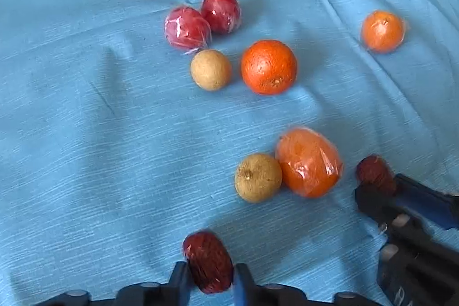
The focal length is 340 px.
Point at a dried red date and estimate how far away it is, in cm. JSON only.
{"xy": [208, 261], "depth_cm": 14.7}
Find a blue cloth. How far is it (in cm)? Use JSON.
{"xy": [19, 159], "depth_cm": 17.9}
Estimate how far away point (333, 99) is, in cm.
22.2
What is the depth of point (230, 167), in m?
0.19
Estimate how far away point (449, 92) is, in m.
0.25
